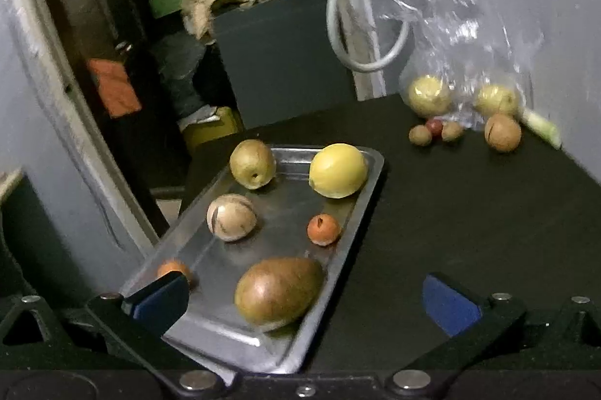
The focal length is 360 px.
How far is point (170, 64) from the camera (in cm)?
166.3
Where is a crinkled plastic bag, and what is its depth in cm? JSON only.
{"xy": [457, 23], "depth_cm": 38.8}
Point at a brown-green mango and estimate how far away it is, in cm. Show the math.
Position in the image: (278, 291)
Endpoints: (267, 259), (294, 321)
Size in the image = √((294 - 267)² + (321 - 259)²) = 68 px
Actual size ≈ 5.2 cm
Depth = focal length × actual size / size in the image = 360 × 5.2 / 68 = 27.5 cm
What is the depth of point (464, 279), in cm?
27.2
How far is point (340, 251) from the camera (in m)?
0.313
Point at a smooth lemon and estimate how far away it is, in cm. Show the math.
Position in the image: (338, 170)
Endpoints: (309, 171), (368, 171)
Size in the image = 368 - 309 = 59 px
Actual size ≈ 6.1 cm
Depth = focal length × actual size / size in the image = 360 × 6.1 / 59 = 37.2 cm
